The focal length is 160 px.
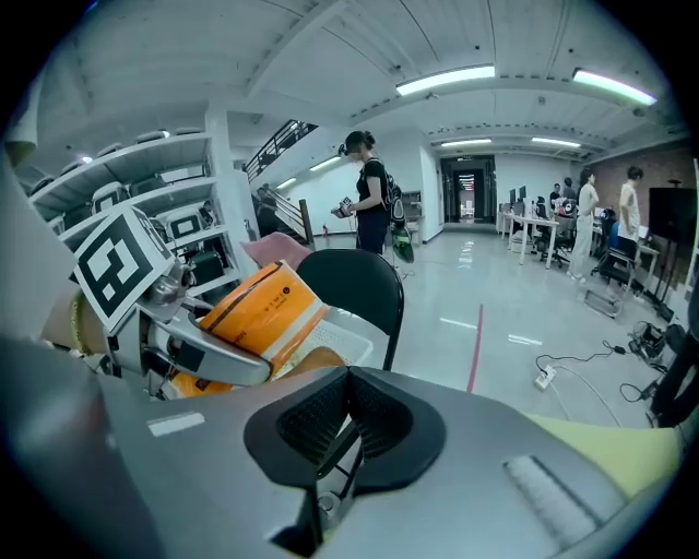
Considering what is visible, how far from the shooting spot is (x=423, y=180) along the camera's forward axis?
318.0cm

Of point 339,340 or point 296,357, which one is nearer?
point 339,340

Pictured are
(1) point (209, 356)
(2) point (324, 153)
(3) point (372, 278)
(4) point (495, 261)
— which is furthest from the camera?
(2) point (324, 153)

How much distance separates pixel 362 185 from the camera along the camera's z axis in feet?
3.83

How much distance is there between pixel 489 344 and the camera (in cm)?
91.2

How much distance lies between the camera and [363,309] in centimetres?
43.8

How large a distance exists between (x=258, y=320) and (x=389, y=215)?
4.254 ft

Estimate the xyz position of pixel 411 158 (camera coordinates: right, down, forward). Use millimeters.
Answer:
(1385, -2871, 3097)

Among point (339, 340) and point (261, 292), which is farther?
point (339, 340)

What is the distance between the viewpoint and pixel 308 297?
0.16 metres

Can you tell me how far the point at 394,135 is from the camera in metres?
3.04

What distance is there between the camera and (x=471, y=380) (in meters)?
0.73

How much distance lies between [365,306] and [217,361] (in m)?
0.36

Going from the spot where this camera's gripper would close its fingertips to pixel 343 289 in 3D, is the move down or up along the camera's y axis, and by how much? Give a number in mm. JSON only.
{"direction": "up", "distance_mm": 38}

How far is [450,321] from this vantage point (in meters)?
1.23

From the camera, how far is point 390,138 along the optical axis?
311.2cm

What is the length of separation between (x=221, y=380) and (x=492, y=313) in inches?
68.41

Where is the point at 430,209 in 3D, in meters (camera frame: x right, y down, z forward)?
(2.039, -1.921, 3.726)

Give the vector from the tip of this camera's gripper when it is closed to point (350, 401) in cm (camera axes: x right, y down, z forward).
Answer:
(0.7, 2.4, -1.0)

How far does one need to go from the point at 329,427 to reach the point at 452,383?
1.01 m

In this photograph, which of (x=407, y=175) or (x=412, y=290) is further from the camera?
(x=407, y=175)

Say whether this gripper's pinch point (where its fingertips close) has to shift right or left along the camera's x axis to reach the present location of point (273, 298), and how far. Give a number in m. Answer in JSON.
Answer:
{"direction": "left", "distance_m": 0.063}

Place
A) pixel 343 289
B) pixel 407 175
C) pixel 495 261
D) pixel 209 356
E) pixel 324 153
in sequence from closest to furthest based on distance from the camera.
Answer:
pixel 209 356, pixel 343 289, pixel 495 261, pixel 407 175, pixel 324 153

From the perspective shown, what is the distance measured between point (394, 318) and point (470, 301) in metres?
1.50

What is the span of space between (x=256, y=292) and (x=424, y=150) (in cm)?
476.6

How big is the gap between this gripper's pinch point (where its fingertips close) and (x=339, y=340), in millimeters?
340

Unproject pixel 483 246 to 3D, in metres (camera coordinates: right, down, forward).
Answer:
(2.941, -0.857, 3.027)
